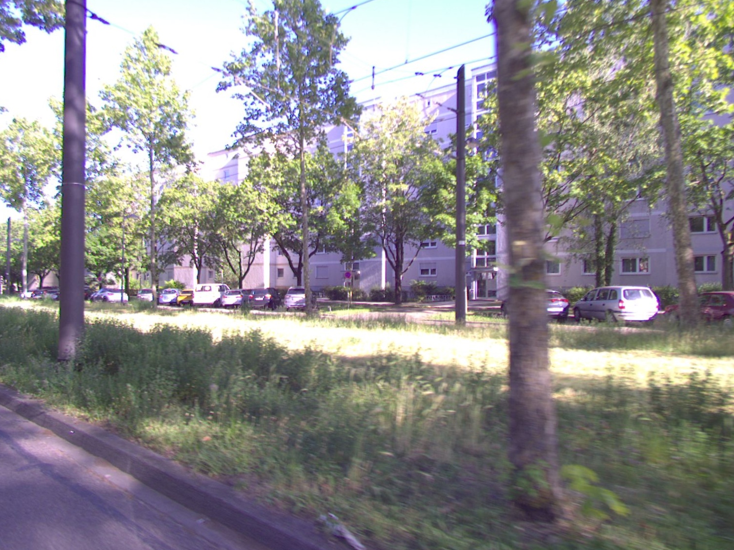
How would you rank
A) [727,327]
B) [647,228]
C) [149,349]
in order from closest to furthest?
[149,349], [727,327], [647,228]

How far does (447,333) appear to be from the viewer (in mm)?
13334

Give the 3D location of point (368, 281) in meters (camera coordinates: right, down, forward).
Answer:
(0.13, 0.71, 50.94)

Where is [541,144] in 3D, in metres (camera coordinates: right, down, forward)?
(0.97, -0.71, 2.78)

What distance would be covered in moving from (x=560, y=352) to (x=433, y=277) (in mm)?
38212

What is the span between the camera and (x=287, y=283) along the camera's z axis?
6050 cm

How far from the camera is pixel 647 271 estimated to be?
37865mm

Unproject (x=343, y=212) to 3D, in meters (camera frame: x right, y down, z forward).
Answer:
(-1.51, -3.96, 31.85)

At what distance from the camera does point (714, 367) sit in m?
8.33

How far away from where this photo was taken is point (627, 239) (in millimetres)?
38423

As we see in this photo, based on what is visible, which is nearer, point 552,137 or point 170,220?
point 552,137

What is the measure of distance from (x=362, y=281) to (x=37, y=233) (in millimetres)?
56519

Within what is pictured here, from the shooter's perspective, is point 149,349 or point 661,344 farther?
point 661,344

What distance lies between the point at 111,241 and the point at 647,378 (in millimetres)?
57282

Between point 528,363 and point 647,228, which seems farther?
point 647,228

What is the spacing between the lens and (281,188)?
128 feet

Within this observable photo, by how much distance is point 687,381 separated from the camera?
7.01 metres

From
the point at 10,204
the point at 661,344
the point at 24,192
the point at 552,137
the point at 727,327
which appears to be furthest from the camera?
the point at 10,204

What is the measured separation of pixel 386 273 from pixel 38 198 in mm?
34399

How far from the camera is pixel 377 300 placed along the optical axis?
142 ft

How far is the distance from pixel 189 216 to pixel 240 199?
904 centimetres

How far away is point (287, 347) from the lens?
10.7m

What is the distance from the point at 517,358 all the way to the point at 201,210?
131ft
